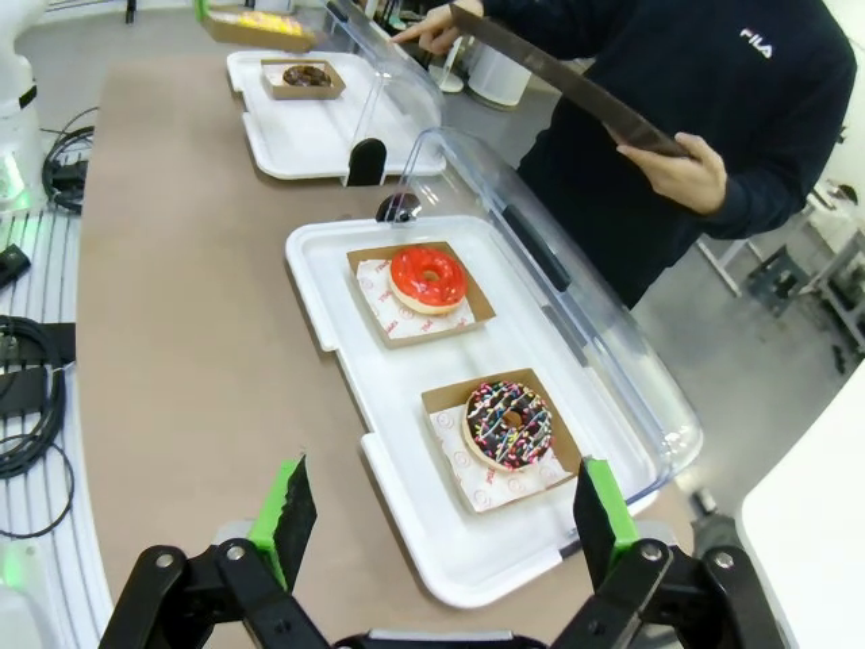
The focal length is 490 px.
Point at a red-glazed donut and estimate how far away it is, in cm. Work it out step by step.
Pixel: (427, 280)
Opposite edges: (389, 277), (466, 283)
Span in pixels = √((466 − 389)² + (283 − 277)²) = 77 px
Actual span ≈ 9.1 cm
Distance = focal length × actual span ÷ span in pixels = 490 × 9.1 ÷ 77 = 57.9 cm
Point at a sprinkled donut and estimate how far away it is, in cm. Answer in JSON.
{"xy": [508, 419], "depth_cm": 47.4}
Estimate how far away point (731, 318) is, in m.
2.627
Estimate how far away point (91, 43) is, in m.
2.368
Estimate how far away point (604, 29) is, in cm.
65.5
